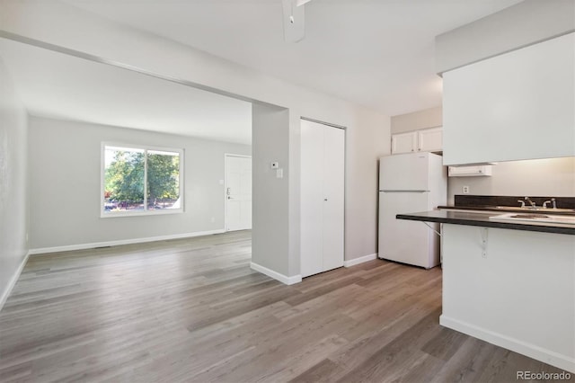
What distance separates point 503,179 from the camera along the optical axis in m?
3.59

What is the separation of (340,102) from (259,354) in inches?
130

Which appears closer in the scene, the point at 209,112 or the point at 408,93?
the point at 408,93

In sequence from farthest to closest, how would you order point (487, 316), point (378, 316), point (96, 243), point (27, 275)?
1. point (96, 243)
2. point (27, 275)
3. point (378, 316)
4. point (487, 316)

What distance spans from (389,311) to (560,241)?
4.58ft

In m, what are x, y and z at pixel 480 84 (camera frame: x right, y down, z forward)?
(1.51, -0.83, 2.09)

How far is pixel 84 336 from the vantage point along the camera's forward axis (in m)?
2.11

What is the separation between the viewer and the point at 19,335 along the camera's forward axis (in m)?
2.12

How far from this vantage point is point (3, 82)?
8.49 feet

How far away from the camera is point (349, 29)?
2.21 meters

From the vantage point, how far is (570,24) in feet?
5.65

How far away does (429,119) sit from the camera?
4289 millimetres

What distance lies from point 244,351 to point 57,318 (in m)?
1.84

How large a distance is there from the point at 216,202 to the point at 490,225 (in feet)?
20.0

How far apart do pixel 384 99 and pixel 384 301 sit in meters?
2.75

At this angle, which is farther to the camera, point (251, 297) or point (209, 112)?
point (209, 112)

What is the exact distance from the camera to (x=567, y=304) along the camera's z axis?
1.72 meters

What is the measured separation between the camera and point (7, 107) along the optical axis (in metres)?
2.83

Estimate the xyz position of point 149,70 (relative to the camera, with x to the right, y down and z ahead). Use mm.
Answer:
(-1146, -1004, 2215)

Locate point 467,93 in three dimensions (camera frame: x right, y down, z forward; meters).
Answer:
(1.45, -0.79, 2.15)

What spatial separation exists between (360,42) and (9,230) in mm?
4145

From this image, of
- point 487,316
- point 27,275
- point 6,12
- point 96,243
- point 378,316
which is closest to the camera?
point 6,12

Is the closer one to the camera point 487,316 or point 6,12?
point 6,12
